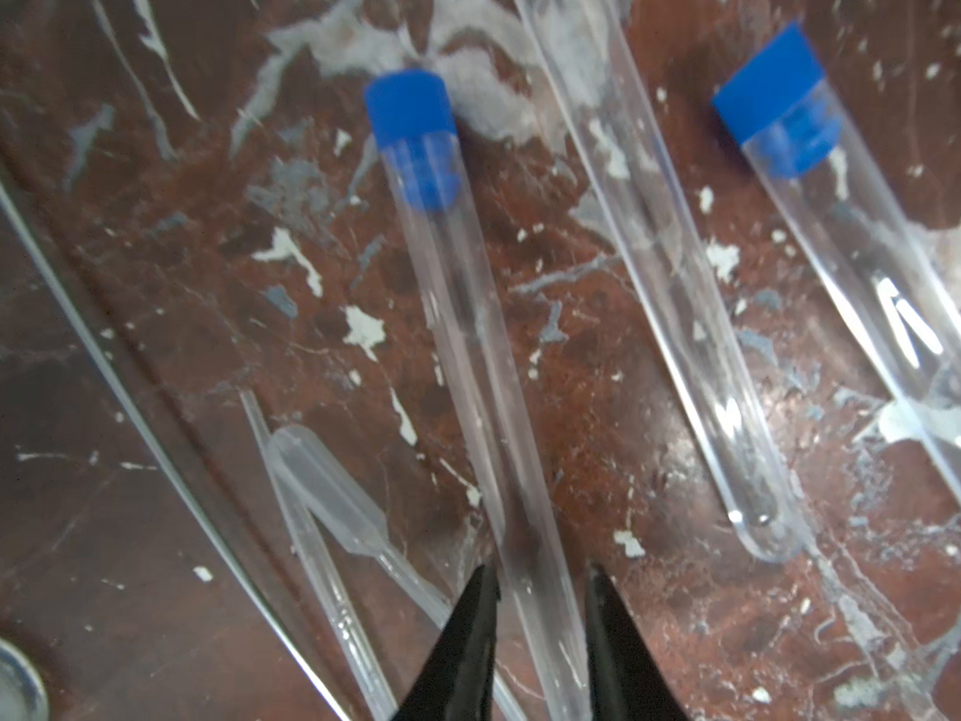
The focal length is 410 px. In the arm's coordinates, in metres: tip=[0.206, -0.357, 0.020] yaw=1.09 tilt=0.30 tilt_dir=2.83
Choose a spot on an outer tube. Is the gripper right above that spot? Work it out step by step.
Outer tube: pixel (452, 299)
Where the gripper would land: (538, 562)
Offset right in the image ≈ -0.019 m
Offset up in the image ≈ 0.062 m
Image right, in the arm's axes = (cos(yaw), sin(yaw)) = (cos(1.09), sin(1.09)) = (0.462, 0.887)
Image up, in the arm's axes = (-sin(yaw), cos(yaw)) = (-0.887, 0.462)
Move = offset right * image right + offset up * image up = -0.019 * (0.462, 0.887) + 0.062 * (-0.887, 0.462) = (-0.064, 0.012) m
Goal = tip + move = (0.206, -0.357) + (-0.064, 0.012) = (0.142, -0.345) m
Distance to move = sqrt((-0.064)^2 + 0.012^2) = 0.065 m
Lined up (within 0.02 m)? 0.065 >= 0.02, so no
